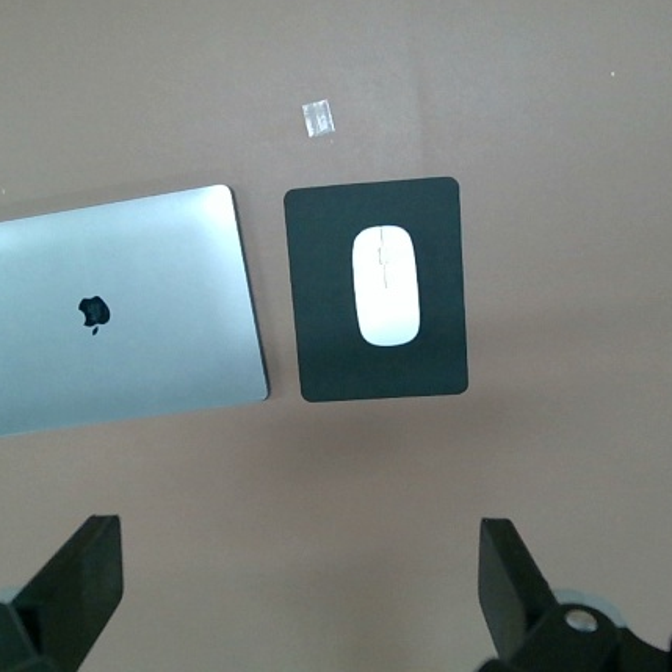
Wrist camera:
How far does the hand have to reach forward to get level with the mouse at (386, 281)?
41.3 centimeters
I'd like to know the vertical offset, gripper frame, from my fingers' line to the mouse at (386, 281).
up: 4.7 centimeters
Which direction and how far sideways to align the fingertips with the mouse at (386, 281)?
right: 5.3 centimeters
